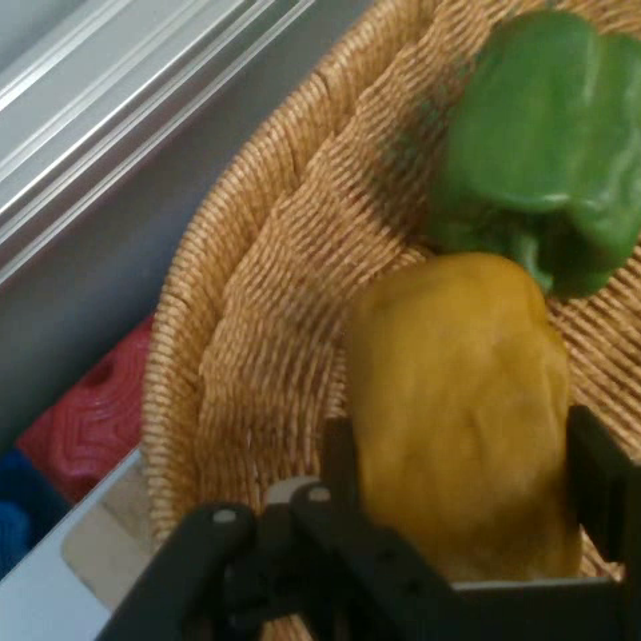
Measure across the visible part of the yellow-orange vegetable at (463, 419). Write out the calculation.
Physical span ≈ 4.6 cm
Edges: (353, 427), (568, 412)
Span in pixels = √((568 − 353)² + (427 − 412)²) = 216 px
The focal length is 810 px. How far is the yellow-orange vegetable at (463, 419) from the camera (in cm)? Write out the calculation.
Distance from the camera = focal length × physical span ÷ span in pixels = 810 × 4.6 ÷ 216 = 17.2 cm
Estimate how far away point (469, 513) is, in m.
0.16
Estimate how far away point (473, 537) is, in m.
0.16
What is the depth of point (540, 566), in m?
0.16
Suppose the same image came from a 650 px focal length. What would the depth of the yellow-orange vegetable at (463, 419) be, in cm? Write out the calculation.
Distance from the camera = focal length × physical span ÷ span in pixels = 650 × 4.6 ÷ 216 = 13.8 cm
